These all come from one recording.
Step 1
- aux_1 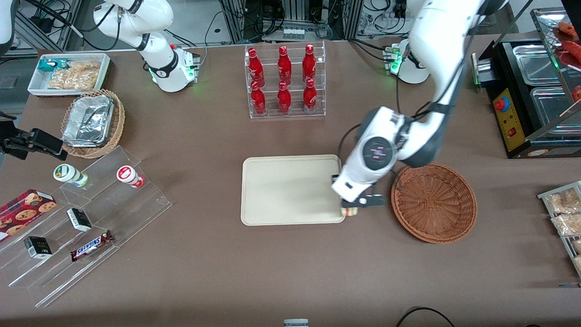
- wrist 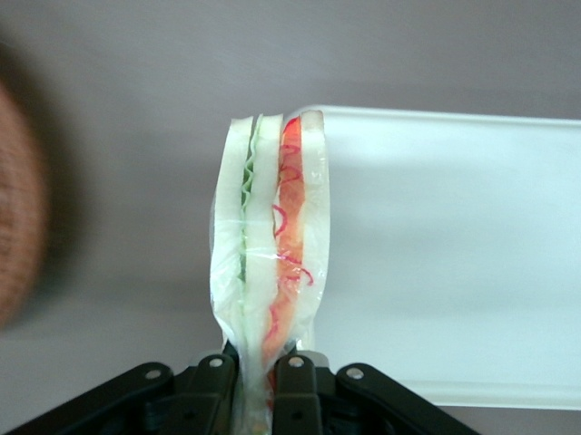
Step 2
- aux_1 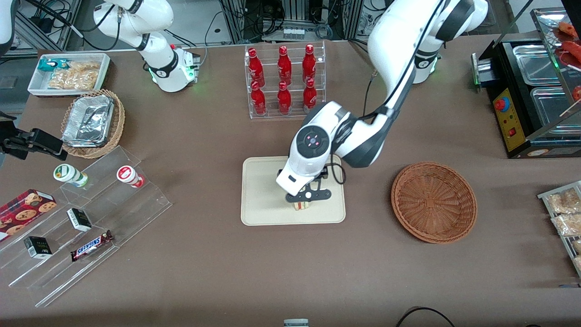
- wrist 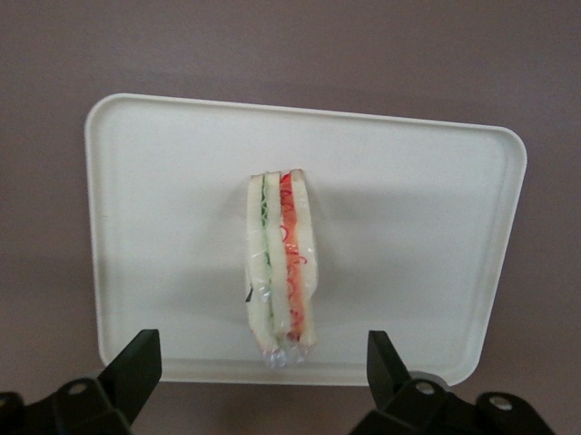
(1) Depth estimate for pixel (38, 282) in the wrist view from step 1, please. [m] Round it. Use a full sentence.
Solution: The estimated depth of pixel (38, 282) in the wrist view from step 1 from the camera is 0.30 meters.
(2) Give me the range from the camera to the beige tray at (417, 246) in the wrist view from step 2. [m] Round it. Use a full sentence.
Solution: Looking through the camera, the beige tray at (417, 246) in the wrist view from step 2 is about 0.33 meters away.
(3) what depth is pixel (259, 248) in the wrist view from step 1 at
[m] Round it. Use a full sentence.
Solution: The distance from the camera to pixel (259, 248) in the wrist view from step 1 comes out to 0.14 meters.
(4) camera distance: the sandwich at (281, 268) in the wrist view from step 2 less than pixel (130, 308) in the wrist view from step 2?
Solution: yep
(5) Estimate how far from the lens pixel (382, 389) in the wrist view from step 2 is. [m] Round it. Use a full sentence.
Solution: Measured from the camera, pixel (382, 389) in the wrist view from step 2 is 0.12 meters away.
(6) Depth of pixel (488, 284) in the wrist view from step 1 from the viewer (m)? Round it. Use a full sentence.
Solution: The distance from the camera to pixel (488, 284) in the wrist view from step 1 is 0.30 meters.
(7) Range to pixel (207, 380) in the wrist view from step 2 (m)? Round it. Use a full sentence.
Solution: The range from the camera to pixel (207, 380) in the wrist view from step 2 is 0.35 meters.
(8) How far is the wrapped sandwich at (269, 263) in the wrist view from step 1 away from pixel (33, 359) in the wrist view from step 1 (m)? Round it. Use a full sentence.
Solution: The wrapped sandwich at (269, 263) in the wrist view from step 1 and pixel (33, 359) in the wrist view from step 1 are 0.32 meters apart.
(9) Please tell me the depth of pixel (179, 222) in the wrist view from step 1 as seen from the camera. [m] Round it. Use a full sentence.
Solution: From the look of it, pixel (179, 222) in the wrist view from step 1 is 0.29 meters from the camera.
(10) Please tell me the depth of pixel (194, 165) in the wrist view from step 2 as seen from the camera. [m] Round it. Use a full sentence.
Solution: The image puts pixel (194, 165) in the wrist view from step 2 at a depth of 0.30 meters.
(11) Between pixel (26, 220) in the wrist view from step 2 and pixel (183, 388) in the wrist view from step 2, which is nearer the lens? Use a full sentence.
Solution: Looking at pixel (183, 388) in the wrist view from step 2 and pixel (26, 220) in the wrist view from step 2, the camera sits closer to pixel (26, 220) in the wrist view from step 2.
